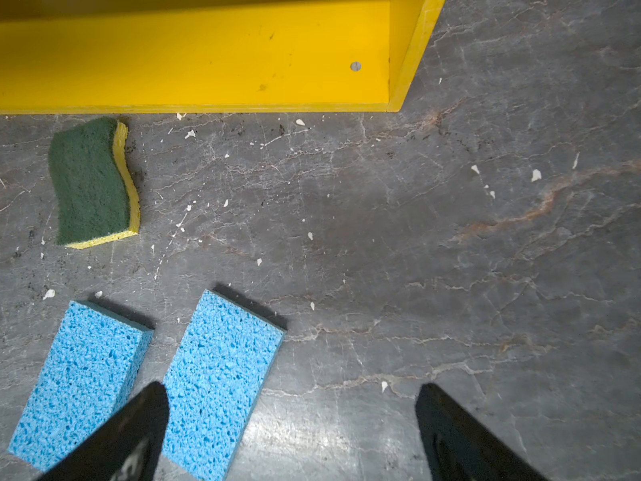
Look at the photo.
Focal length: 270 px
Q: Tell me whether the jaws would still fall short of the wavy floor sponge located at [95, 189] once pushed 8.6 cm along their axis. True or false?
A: True
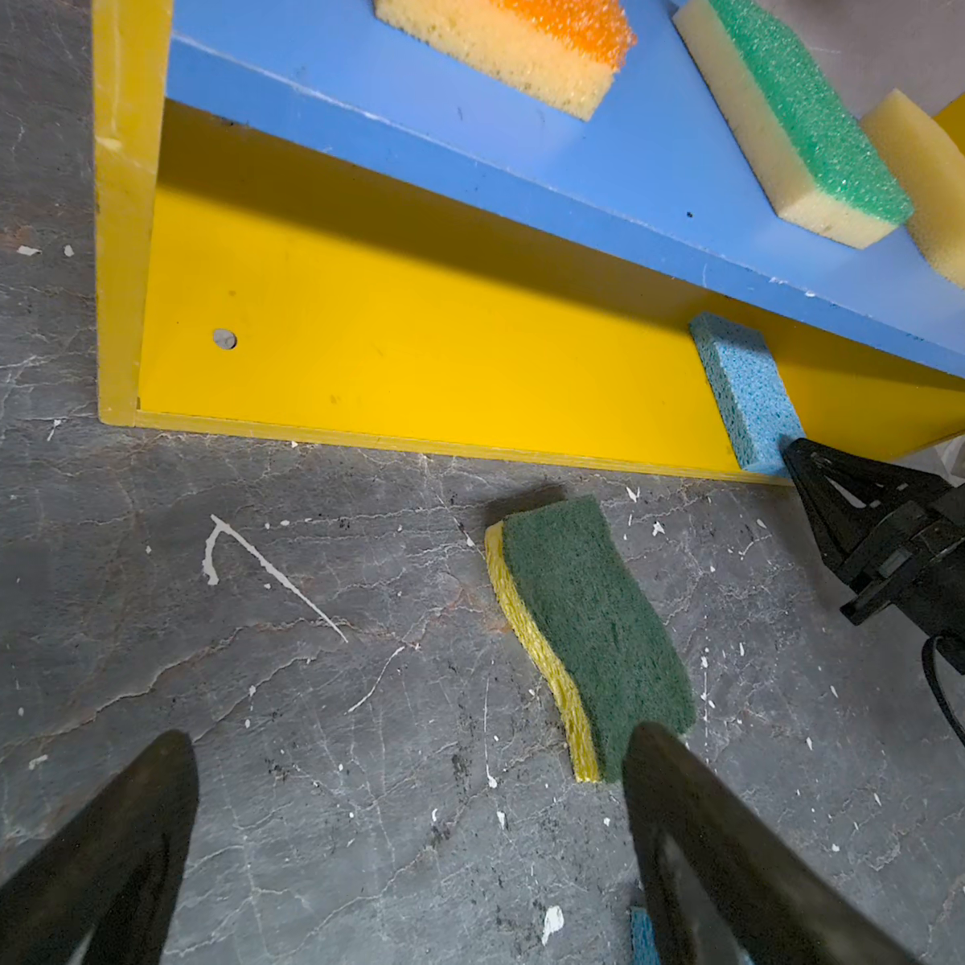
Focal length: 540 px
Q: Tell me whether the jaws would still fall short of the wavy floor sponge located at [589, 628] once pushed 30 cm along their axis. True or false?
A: False
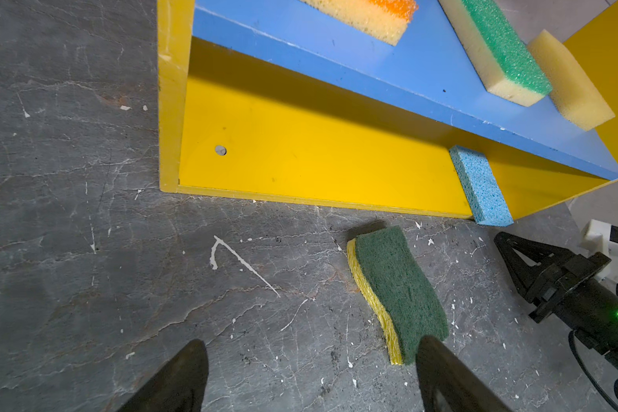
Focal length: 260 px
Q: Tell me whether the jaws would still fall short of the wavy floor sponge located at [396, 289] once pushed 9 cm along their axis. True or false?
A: True
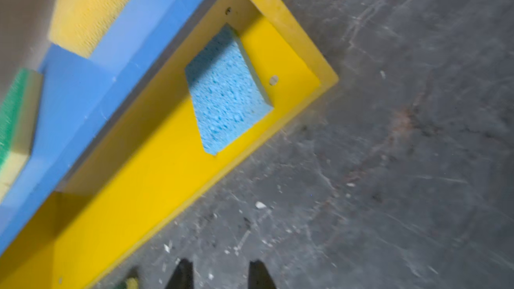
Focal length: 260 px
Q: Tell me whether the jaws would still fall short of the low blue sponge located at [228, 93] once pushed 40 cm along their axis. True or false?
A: False
